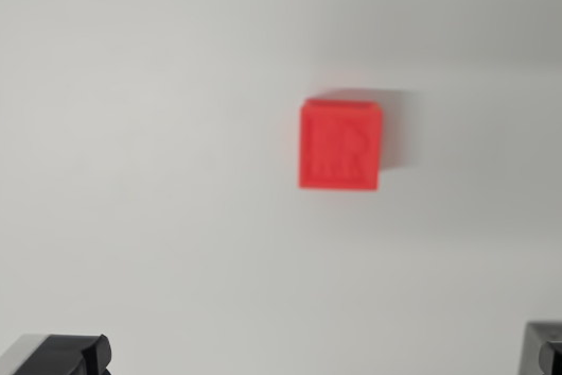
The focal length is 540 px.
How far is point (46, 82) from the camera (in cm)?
39.8
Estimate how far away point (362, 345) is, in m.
0.46
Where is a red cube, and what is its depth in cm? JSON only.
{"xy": [339, 130], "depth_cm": 35.3}
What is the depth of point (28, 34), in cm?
38.8
